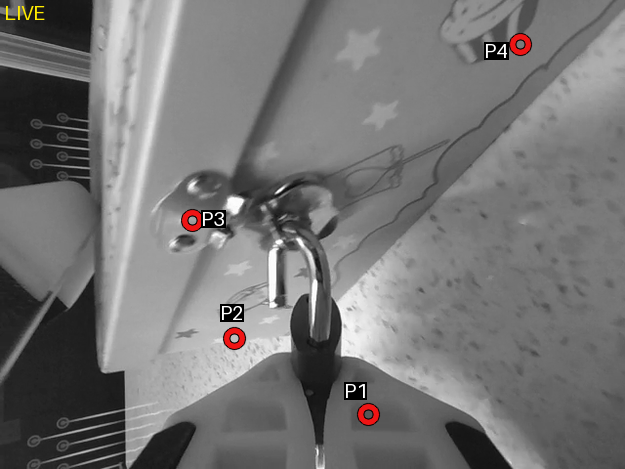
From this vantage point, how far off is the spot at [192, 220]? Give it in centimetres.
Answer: 6.7
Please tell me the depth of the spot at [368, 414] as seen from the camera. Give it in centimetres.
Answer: 7.2
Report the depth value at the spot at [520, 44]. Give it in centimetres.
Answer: 6.6
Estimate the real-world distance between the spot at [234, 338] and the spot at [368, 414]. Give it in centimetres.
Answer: 7.7
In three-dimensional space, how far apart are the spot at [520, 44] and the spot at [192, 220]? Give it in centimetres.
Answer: 6.5
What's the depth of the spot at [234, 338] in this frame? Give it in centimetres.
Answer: 13.9
